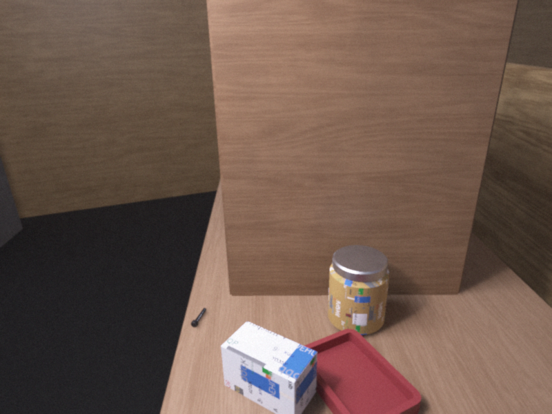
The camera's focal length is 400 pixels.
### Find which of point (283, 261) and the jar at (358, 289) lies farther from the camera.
Point (283, 261) is further away.

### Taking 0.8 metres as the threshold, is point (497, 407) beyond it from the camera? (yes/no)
No

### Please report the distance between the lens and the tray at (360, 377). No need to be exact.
Close to 0.46 metres.

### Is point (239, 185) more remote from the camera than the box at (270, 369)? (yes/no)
Yes

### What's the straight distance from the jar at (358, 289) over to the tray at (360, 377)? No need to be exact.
About 0.10 metres.

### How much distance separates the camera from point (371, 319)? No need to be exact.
Somewhere near 0.51 metres.

